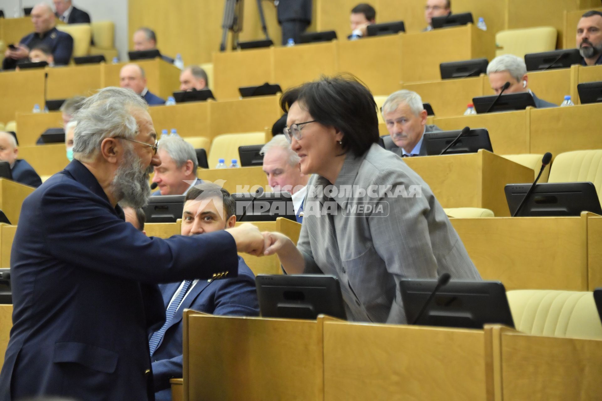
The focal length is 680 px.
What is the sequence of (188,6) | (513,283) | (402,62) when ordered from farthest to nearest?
(188,6) → (402,62) → (513,283)

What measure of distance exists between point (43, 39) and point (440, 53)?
443cm

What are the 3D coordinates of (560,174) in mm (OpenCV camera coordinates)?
(1401, -138, 3693)

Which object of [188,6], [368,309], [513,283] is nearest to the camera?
[368,309]

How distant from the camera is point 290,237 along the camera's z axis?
8.97 feet

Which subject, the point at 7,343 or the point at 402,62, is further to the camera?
the point at 402,62

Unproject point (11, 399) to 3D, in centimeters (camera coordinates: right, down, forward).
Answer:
(-62, 42, 145)

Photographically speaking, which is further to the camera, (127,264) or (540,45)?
(540,45)

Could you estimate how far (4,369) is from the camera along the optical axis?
147 centimetres

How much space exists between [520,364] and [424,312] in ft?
0.85

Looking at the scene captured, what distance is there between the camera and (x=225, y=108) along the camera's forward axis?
5.61m

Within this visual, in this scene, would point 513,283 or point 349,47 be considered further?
point 349,47

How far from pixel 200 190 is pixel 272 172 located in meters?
0.98

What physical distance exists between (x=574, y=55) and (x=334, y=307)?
403cm

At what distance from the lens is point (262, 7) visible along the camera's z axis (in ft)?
27.2

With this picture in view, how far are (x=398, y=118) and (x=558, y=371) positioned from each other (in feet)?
9.81

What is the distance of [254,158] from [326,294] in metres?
2.66

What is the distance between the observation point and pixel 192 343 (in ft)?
5.49

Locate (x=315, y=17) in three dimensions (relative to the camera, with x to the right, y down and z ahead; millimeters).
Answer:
(171, -2202, 8211)

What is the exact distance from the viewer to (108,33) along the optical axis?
8453mm

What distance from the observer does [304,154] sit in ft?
5.94

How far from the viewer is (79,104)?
1.71 metres

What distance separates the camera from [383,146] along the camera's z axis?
3.76 metres
